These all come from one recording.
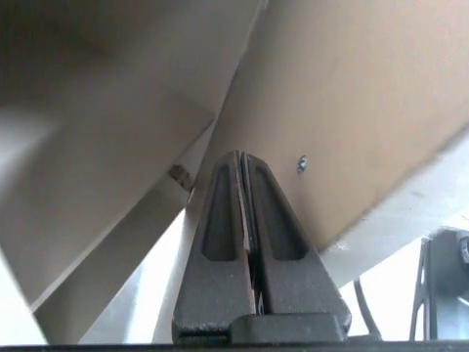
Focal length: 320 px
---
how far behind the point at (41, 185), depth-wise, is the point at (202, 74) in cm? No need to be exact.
12cm
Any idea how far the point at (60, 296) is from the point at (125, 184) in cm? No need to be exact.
24cm
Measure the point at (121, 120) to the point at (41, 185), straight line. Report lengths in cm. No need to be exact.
13cm
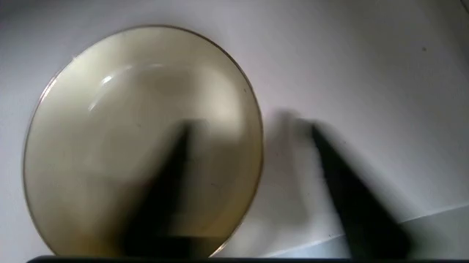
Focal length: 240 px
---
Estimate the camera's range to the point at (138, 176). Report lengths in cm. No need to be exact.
15cm
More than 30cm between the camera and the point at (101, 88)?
no
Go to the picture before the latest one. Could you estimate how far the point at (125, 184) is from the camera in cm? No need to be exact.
34cm
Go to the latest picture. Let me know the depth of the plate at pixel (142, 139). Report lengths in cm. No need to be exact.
15cm
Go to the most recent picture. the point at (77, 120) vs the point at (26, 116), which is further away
the point at (26, 116)
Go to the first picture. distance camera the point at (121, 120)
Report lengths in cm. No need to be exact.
39cm
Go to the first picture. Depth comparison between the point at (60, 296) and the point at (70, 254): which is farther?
the point at (60, 296)
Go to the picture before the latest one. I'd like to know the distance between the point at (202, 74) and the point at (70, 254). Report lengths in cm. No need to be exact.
28cm
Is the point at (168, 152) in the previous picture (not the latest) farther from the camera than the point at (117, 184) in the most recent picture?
yes
